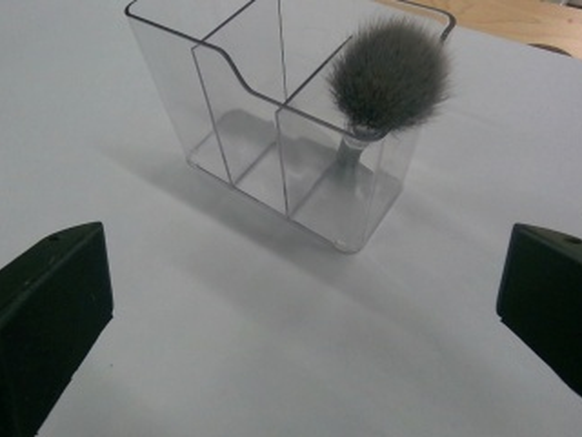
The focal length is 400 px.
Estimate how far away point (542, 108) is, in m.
0.249
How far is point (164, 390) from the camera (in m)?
0.183
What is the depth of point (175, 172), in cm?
25.4
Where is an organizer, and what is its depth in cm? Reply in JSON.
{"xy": [237, 40], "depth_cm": 18.2}
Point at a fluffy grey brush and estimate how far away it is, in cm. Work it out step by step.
Position in the image: (386, 79)
Edge pixels: (331, 91), (446, 57)
Apparent size = √((446 - 331)² + (91 - 57)²) = 120 px
True size ≈ 2.7 cm
Depth = focal length · true size / apparent size = 400 · 2.7 / 120 = 9.0 cm
